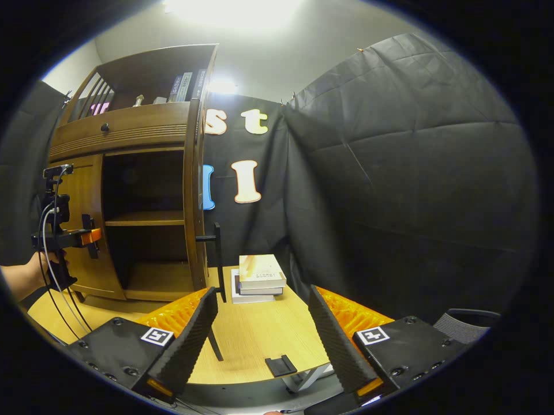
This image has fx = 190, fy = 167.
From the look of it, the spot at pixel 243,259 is 0.83 meters from the camera.
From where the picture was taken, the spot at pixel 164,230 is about 0.70 meters away.
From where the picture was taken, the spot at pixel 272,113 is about 1.39 meters away.
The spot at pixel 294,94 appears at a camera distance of 1.28 meters.
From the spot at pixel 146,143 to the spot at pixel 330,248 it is 0.93 meters.
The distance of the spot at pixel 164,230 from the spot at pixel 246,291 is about 0.46 meters.
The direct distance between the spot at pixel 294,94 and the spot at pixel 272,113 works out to 0.27 meters.
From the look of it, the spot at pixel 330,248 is 0.92 meters from the camera.
